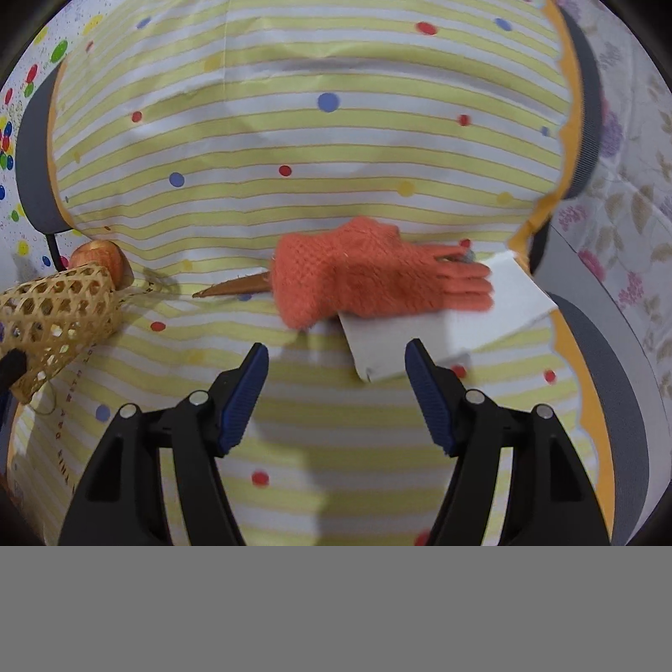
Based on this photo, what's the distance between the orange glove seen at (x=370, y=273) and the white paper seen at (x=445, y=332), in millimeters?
74
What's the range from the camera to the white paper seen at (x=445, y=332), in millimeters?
182
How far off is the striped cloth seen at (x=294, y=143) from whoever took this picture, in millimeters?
164
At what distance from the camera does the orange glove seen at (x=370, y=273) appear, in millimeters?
192
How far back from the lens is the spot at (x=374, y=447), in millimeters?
123
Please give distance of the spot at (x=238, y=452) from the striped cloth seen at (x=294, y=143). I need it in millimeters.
202
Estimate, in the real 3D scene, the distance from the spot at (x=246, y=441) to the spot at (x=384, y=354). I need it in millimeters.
106
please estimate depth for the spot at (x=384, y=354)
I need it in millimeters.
170
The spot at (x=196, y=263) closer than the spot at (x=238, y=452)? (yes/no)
no
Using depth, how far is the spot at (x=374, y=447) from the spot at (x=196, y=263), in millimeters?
230
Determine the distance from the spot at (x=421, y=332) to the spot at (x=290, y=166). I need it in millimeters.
156
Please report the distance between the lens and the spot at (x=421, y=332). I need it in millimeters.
183
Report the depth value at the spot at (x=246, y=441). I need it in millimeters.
122
